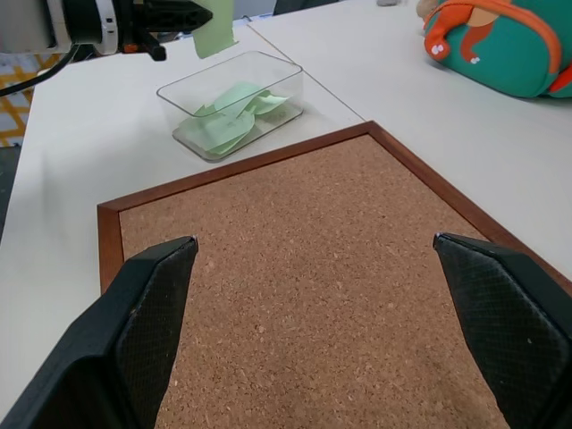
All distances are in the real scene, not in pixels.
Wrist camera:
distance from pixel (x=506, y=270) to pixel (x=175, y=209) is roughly 10.8 in
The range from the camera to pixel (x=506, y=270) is 2.8 in.
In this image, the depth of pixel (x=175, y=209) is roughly 12.1 in.
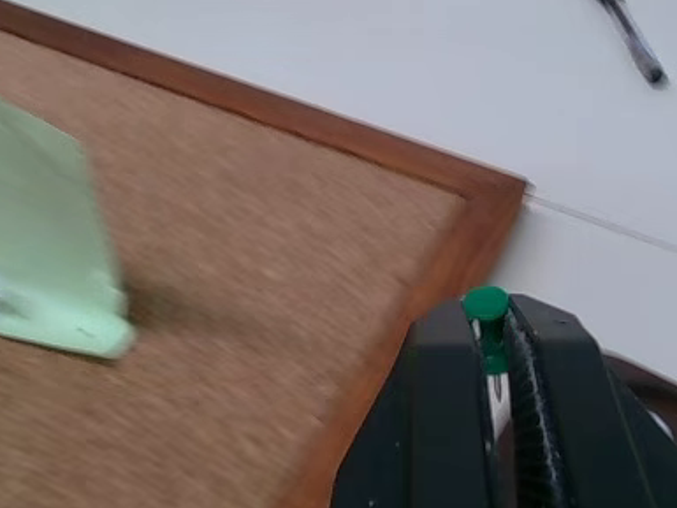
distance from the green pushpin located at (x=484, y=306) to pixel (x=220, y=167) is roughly 5.8 in
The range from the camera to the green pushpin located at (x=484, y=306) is 3.8 in.
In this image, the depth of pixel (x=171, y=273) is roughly 7.6 in.
